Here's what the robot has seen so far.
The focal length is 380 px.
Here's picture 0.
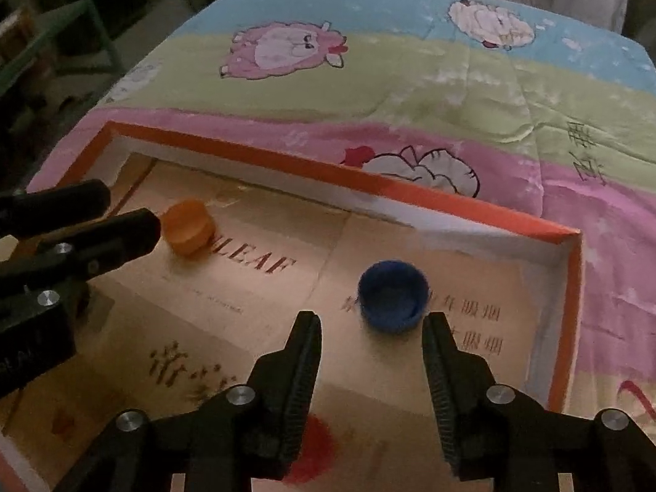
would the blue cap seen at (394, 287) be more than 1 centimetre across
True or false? True
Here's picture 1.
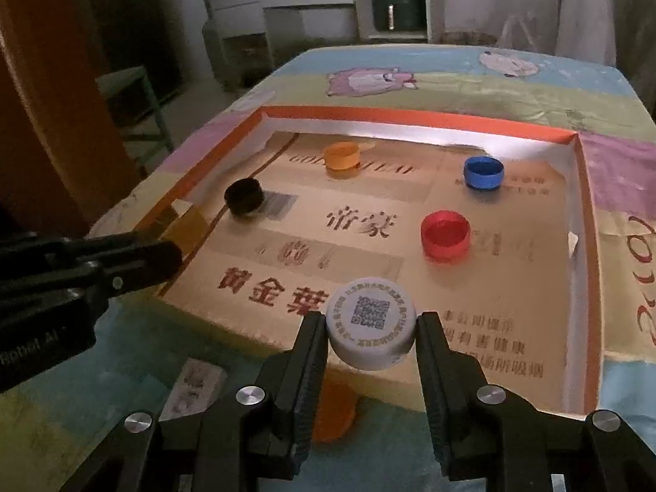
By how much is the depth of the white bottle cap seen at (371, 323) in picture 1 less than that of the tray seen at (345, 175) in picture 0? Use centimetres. 6.2 centimetres
